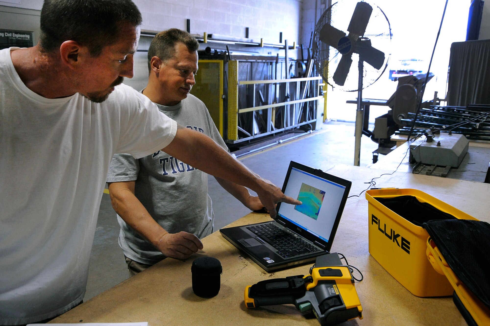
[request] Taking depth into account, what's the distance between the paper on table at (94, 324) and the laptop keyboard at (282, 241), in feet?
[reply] I get 1.7 ft.
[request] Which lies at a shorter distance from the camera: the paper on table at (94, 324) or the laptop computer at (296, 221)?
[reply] The paper on table sits closer.
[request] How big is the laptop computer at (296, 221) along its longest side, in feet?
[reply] Roughly 1.1 ft.
